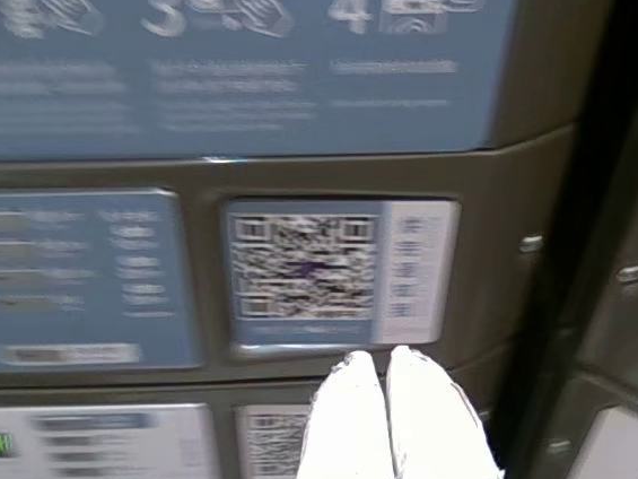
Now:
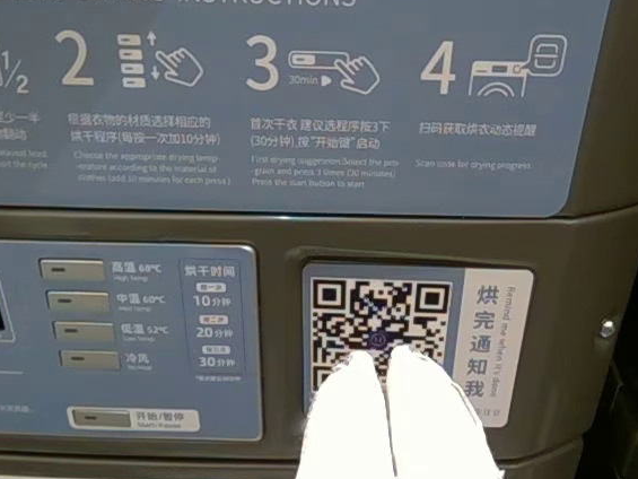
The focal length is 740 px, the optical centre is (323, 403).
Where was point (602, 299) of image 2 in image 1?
[522, 220]
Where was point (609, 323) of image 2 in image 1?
[530, 238]
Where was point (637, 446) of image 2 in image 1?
[557, 345]
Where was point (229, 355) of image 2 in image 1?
[160, 293]
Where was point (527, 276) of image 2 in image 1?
[450, 206]
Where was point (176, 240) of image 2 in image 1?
[92, 187]
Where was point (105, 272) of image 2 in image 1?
[24, 222]
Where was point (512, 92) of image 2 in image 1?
[428, 28]
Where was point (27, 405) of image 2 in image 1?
out of view
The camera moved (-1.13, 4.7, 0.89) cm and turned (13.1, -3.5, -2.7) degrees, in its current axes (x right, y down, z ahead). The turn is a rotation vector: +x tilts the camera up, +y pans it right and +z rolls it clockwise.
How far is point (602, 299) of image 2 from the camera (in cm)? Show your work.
Same point in image 1: (522, 220)
Lens distortion: small
With the camera's turn undone = (522, 220) rotated by (-13.1, 3.5, 2.7) degrees = (570, 401)
Disparity in y = 401 − 299 = 102 px
Pixels from centre = 401 − 403 = -2 px
Depth = (focal length × move down − pixels from centre × move ahead) / disparity = (740 × 4.7 − (-2) × 0.89) / 102 = (3478 − (-1.78)) / 102 = 3479.78 / 102 = 34.1 cm
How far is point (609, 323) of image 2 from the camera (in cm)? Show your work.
Same point in image 1: (530, 238)
Lens distortion: small
With the camera's turn undone = (530, 238) rotated by (-13.1, 3.5, 2.7) degrees = (578, 419)
Disparity in y = 419 − 323 = 96 px
Pixels from centre = 419 − 403 = 16 px
Depth = (focal length × move down − pixels from centre × move ahead) / disparity = (740 × 4.7 − 16 × 0.89) / 96 = (3478 − 14.24) / 96 = 3463.76 / 96 = 36.1 cm
